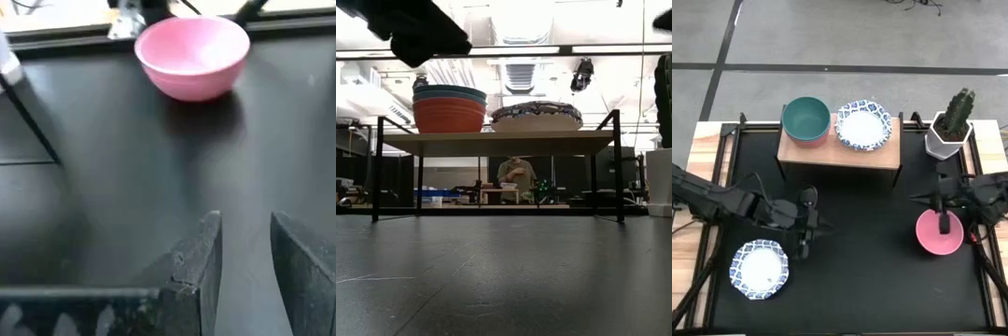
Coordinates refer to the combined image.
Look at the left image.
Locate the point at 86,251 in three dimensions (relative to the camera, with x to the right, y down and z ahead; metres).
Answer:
(-0.079, 0.083, 0.316)

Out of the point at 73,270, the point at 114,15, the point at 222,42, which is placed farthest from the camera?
the point at 114,15

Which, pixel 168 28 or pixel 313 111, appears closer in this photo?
pixel 313 111

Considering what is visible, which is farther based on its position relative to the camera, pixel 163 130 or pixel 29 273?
pixel 163 130

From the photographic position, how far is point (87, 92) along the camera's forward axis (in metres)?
0.492

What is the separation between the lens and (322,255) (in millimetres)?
66

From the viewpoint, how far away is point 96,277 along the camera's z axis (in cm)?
29.7

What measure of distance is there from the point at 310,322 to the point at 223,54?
43.2 centimetres

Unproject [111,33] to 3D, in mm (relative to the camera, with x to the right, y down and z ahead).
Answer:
(-97, -240, 562)

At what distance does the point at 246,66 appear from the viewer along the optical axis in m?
0.480

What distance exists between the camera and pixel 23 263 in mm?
320

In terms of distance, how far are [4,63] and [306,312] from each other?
1.845 feet

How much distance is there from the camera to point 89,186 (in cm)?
37.0

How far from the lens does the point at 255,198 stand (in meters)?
0.320

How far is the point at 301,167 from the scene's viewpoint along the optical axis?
1.102 feet

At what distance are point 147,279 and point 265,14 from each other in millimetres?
612

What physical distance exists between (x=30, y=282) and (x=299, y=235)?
294 mm
